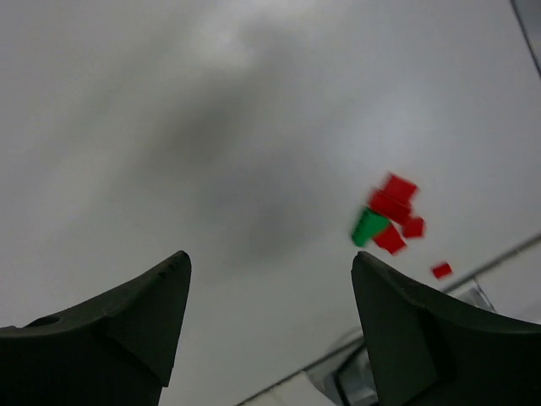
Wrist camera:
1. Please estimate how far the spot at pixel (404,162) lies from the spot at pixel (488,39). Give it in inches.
3.9
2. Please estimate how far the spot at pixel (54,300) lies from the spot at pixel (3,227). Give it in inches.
3.3
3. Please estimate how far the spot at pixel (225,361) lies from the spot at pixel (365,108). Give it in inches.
11.5
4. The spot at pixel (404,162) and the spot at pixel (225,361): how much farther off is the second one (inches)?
3.8
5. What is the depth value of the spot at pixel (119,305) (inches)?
3.3
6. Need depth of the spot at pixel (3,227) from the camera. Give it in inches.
10.8
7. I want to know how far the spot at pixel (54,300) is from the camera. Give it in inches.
12.3
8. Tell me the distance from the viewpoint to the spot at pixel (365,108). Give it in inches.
9.6
